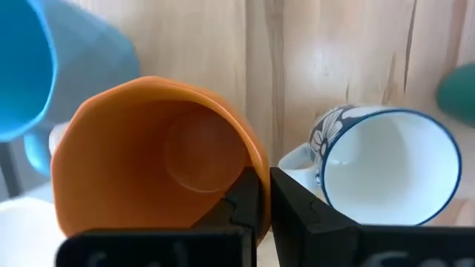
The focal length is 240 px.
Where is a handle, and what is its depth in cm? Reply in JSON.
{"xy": [297, 158], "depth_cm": 18.3}
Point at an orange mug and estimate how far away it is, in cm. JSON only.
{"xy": [159, 145], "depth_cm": 15.5}
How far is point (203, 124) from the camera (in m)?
0.156
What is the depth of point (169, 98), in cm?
11.2
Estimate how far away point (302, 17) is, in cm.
23.2
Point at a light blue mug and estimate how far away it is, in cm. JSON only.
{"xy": [68, 58], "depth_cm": 12.6}
